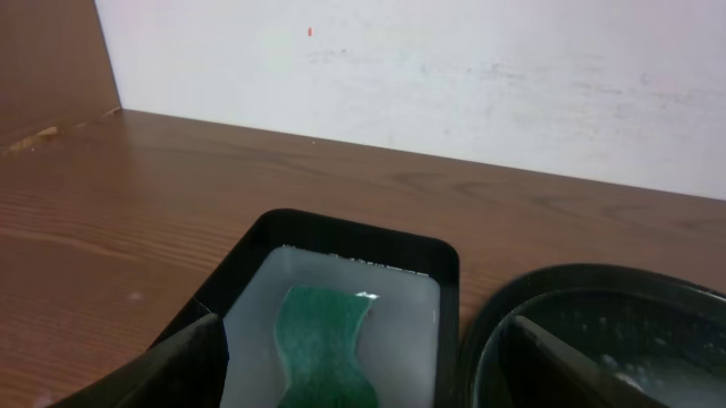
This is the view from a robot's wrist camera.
How far would my fingertips travel in a straight line to get to the green scouring sponge located at (321, 315)?
roughly 0.183 m

